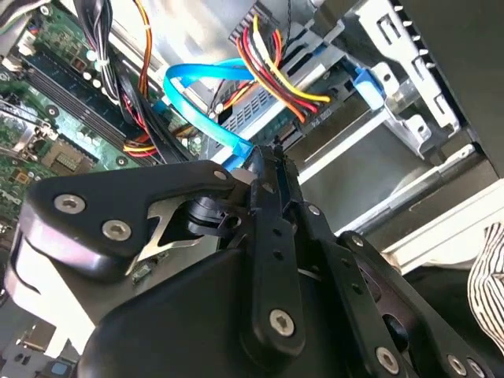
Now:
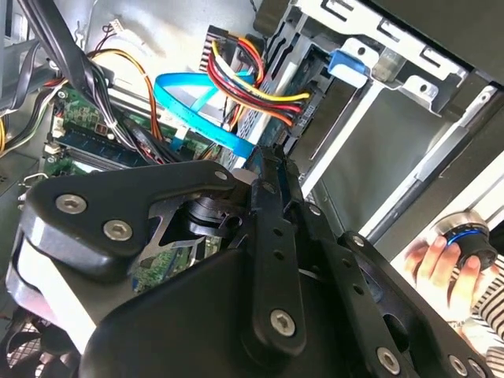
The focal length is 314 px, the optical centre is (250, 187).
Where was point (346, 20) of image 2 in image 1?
[390, 44]
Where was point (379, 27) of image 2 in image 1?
[413, 62]
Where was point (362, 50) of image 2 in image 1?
[388, 76]
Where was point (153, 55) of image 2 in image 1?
[161, 10]
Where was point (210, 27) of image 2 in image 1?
[258, 2]
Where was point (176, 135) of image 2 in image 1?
[162, 99]
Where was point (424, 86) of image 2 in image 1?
[422, 127]
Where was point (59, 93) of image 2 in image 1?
[42, 7]
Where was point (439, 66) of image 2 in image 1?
[443, 114]
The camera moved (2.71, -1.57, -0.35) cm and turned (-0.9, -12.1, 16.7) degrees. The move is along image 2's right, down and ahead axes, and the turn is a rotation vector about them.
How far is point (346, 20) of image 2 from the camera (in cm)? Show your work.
In image 1: (390, 44)
Lens distortion: small
Corrected for the turn = (390, 44) rotated by (0.9, 12.1, -16.7) degrees = (423, -27)
Parallax in x = 423 - 346 = 77 px
Pixels from centre = 423 - 250 = 173 px
Depth = (focal length * move right - pixels from centre * move ahead) / parallax = (314 * 2.71 - 173 * (-0.35)) / 77 = (850.94 - (-60.55)) / 77 = 911.49 / 77 = 11.8 cm
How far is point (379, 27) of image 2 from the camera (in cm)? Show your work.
In image 1: (413, 62)
Lens distortion: small
Corrected for the turn = (413, 62) rotated by (0.9, 12.1, -16.7) degrees = (457, -19)
Parallax in x = 457 - 379 = 78 px
Pixels from centre = 457 - 250 = 207 px
Depth = (focal length * move right - pixels from centre * move ahead) / parallax = (314 * 2.71 - 207 * (-0.35)) / 78 = (850.94 - (-72.45)) / 78 = 923.39 / 78 = 11.8 cm
